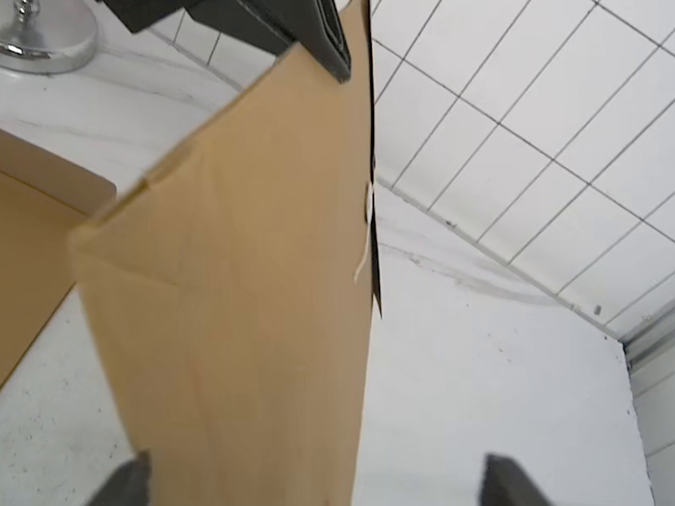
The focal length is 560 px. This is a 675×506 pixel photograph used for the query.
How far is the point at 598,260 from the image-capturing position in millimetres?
720

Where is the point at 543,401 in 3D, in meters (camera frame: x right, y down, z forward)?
(0.213, 0.138, 0.619)

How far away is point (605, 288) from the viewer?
0.739 m

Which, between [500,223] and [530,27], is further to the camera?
[500,223]

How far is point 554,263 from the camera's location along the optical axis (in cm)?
73.9

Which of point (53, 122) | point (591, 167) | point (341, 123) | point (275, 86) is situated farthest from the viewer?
point (591, 167)

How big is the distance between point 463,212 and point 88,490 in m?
0.521

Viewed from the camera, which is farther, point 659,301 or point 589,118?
point 659,301

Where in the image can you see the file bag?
(247,321)

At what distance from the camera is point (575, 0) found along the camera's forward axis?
0.561 meters

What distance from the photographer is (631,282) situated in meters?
0.724

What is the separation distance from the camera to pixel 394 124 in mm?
690

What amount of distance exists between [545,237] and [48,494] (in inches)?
23.30

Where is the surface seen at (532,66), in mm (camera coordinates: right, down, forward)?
(215, -196, 609)

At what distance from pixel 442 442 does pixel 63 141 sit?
428 mm

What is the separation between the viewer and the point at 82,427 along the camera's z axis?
37.8cm

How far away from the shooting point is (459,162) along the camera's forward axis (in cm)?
69.4

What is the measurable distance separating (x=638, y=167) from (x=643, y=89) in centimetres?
8.7
